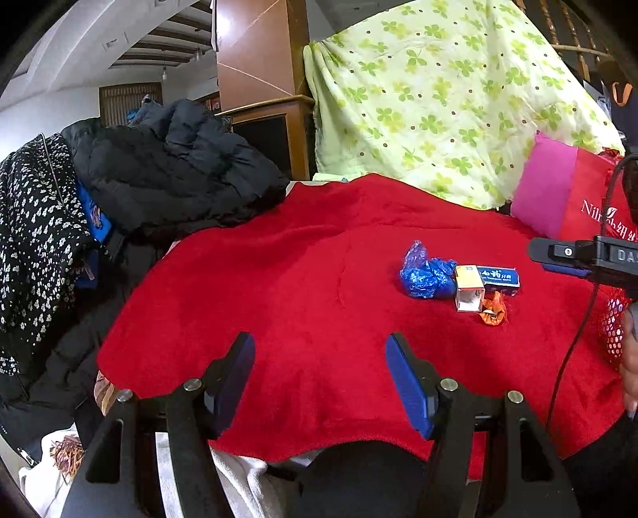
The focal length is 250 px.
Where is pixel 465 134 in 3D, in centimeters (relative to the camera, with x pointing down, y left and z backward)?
(-65.7, -68.6, -86.0)

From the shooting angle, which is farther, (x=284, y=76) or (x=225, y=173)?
(x=284, y=76)

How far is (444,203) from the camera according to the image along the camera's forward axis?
0.78 metres

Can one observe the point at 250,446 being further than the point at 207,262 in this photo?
No

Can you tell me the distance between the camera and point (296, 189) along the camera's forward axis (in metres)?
0.83

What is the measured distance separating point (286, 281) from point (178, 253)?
22.0cm

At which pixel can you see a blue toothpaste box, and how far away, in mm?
(501, 277), 367 mm

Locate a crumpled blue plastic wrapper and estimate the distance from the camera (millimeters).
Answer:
[426,275], 385 millimeters

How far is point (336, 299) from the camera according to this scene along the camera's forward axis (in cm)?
42.5

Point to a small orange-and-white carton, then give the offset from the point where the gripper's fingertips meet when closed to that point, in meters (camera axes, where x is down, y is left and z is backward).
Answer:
(469, 289), offset (-0.009, -0.248, -0.217)

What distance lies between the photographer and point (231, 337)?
359 mm

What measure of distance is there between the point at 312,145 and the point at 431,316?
1.01 m

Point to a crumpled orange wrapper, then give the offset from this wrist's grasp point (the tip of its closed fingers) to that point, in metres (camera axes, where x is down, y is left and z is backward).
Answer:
(493, 310), offset (0.026, -0.288, -0.197)

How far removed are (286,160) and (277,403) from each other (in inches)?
39.06

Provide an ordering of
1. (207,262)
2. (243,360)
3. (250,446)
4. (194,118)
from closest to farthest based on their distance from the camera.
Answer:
(243,360) → (250,446) → (207,262) → (194,118)

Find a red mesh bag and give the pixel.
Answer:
(613, 326)

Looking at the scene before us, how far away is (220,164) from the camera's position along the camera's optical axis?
54.3 cm

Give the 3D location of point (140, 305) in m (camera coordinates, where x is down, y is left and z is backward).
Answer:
(0.053, 0.299, -0.328)

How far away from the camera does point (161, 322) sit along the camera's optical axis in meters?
0.33

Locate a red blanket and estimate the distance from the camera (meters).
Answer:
(302,279), 0.480 meters

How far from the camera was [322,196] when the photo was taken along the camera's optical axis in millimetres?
725

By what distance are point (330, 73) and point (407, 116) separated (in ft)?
1.35

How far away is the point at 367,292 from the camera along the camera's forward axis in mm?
433
